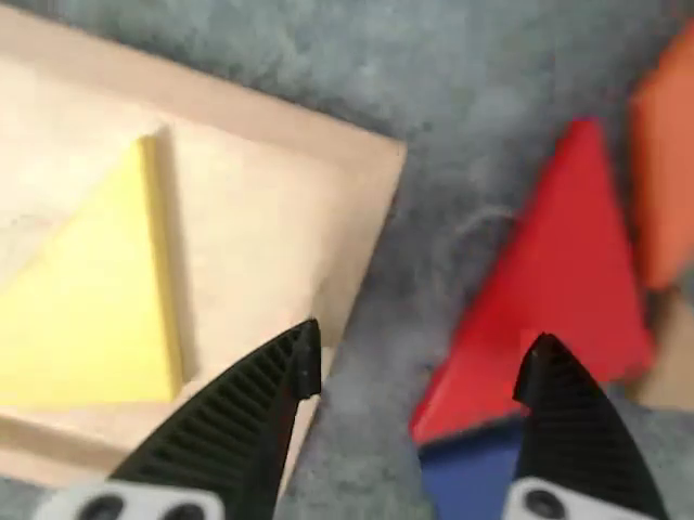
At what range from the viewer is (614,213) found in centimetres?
12.7

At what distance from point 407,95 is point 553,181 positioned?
0.043m

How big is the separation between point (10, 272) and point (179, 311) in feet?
0.143

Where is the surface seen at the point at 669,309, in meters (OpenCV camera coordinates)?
(0.087, 0.014, 0.138)

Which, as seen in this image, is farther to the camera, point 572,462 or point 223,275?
point 223,275

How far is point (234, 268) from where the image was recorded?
13.5 centimetres

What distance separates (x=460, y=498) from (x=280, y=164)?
11.4cm

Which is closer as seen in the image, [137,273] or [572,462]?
[572,462]

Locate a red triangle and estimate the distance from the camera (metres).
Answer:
(542, 282), 0.131 metres

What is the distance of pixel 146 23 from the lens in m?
0.117

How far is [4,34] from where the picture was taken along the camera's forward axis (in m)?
0.109

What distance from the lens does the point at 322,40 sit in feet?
0.396

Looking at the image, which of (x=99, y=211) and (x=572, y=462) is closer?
(x=572, y=462)

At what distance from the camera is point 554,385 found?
0.332ft

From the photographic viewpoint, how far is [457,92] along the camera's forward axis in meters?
0.125

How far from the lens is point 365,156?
121mm

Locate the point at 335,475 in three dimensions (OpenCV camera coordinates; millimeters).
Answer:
(-7, 69, 157)

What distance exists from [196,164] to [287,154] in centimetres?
2.4
